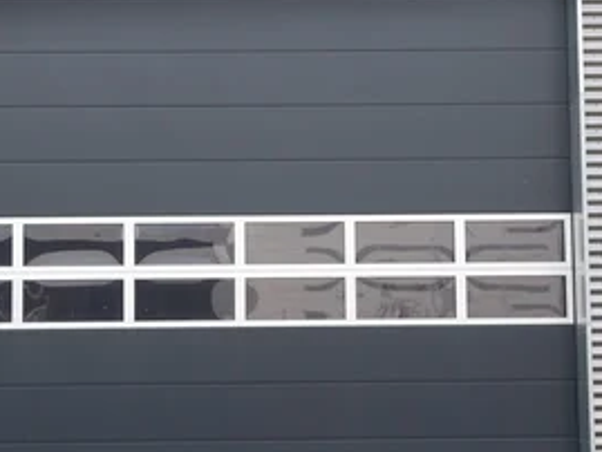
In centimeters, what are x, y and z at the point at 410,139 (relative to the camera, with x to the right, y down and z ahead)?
(91, -72, 1064)

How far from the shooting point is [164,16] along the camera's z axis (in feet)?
35.0

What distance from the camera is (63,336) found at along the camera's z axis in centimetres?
1032

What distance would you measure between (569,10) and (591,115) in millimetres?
989

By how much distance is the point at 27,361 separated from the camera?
1030 cm

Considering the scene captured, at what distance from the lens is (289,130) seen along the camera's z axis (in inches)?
419

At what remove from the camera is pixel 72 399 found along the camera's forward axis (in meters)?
10.3

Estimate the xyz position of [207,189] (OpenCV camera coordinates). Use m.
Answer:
(-0.78, -0.31, 10.52)

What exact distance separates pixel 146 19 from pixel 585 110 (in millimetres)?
3692

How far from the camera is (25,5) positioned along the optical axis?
10.6 meters

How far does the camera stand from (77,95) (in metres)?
10.5

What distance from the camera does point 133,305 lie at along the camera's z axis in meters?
10.4

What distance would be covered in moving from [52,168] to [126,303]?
1272 millimetres

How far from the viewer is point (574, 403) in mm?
10513

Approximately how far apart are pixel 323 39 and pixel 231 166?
133 cm

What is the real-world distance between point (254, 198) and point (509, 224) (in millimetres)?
2122

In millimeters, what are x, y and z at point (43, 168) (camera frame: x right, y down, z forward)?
(-2125, -471, 10477)

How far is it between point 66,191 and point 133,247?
0.73 m
